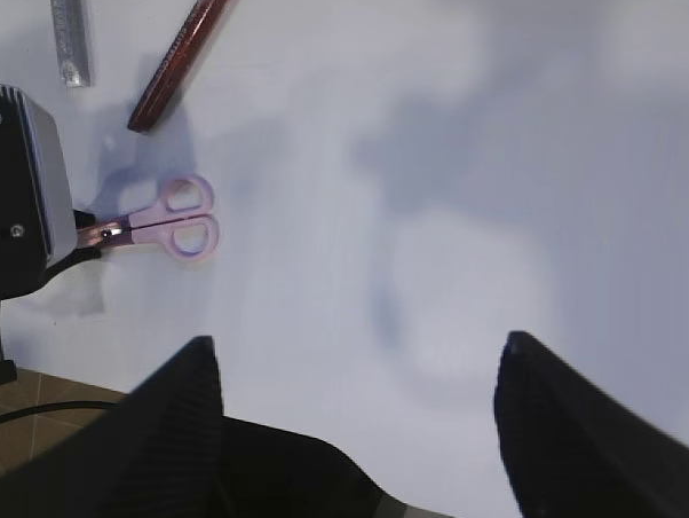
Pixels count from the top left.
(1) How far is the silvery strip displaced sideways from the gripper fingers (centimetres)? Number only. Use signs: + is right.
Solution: -17
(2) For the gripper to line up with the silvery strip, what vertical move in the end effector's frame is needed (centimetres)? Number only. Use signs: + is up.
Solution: 4
